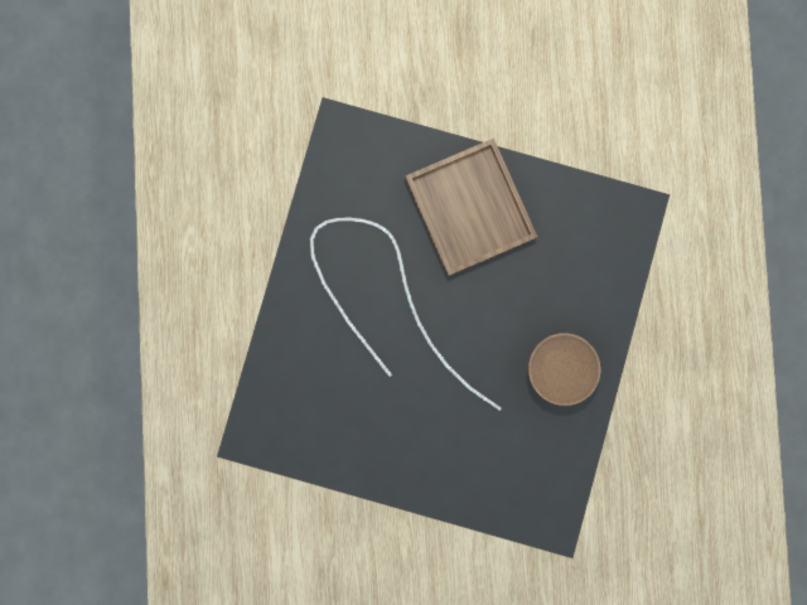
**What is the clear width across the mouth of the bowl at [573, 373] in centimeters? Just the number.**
8.0

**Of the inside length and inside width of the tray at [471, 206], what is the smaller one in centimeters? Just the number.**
10.4

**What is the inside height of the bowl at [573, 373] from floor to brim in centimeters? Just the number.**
2.0

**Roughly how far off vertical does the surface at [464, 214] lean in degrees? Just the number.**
90

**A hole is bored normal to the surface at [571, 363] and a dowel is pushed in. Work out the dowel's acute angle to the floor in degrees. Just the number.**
89

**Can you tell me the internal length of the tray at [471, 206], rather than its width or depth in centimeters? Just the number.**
11.9

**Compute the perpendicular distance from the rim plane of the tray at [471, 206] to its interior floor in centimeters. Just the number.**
1.1

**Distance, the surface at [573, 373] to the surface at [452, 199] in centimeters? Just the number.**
25.5

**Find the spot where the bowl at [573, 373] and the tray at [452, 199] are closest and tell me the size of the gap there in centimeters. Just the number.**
11.4

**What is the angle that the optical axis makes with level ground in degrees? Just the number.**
87

